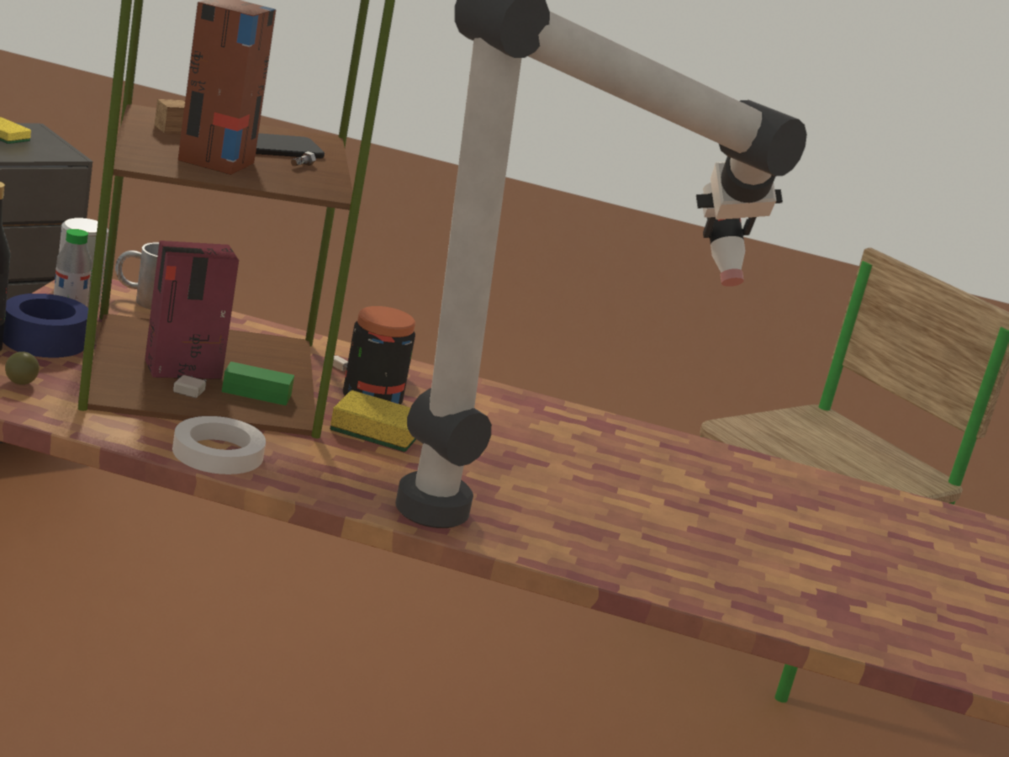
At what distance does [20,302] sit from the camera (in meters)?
2.206

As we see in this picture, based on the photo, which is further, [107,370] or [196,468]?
[107,370]

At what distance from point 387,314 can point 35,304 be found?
0.493m

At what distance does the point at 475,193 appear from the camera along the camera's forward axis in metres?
1.781

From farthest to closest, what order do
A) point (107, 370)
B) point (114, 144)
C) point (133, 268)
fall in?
1. point (133, 268)
2. point (107, 370)
3. point (114, 144)

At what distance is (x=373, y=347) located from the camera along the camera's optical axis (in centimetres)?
218.6

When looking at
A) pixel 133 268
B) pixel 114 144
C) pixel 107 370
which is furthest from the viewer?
pixel 133 268

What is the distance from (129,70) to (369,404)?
22.40 inches

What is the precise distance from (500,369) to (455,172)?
212.2 centimetres

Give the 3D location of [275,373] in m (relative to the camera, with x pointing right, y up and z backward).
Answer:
(-0.312, 0.006, -2.176)

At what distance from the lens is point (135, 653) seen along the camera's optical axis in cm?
305.2

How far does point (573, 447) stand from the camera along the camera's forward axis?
2.247 metres

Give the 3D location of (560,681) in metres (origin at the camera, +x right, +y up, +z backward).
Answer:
(0.114, -0.619, -3.259)

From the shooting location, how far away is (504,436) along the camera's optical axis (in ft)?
7.322

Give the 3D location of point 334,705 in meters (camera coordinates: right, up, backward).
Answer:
(-0.323, -0.620, -3.027)

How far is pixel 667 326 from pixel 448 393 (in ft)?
11.806

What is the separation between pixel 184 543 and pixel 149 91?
3.919m

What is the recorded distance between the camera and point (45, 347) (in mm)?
2166

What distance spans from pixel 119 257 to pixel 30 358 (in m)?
0.373

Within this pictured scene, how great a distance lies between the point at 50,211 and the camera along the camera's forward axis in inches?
139.32

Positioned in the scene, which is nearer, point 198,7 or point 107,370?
point 198,7

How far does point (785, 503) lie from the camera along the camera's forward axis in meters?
2.214

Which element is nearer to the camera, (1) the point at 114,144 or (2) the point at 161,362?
(1) the point at 114,144
